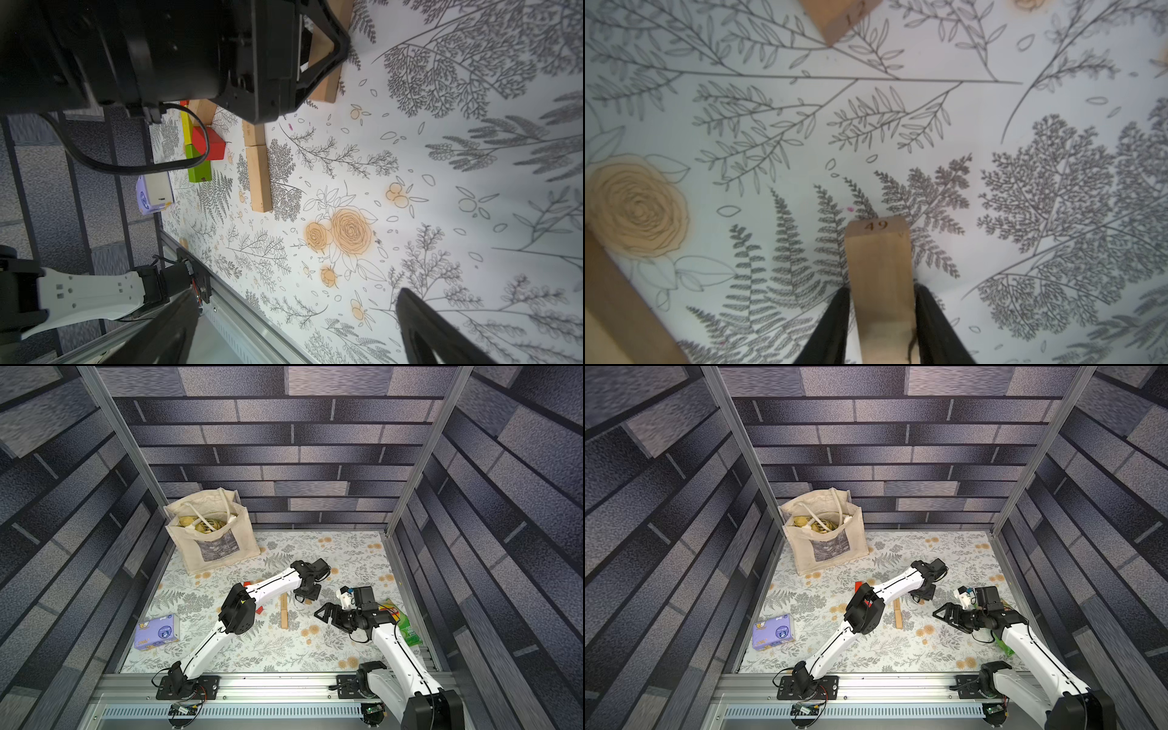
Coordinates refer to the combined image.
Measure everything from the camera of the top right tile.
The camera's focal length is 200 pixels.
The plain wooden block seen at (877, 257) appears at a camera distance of 8 cm.
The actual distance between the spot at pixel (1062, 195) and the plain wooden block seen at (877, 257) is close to 9 cm.
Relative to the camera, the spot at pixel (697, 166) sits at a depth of 8 cm.
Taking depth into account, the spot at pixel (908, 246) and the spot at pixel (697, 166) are 9 cm apart.
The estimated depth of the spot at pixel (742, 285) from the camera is 9 cm.
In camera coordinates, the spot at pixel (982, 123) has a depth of 8 cm.
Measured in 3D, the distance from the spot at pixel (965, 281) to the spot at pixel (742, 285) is 10 cm.
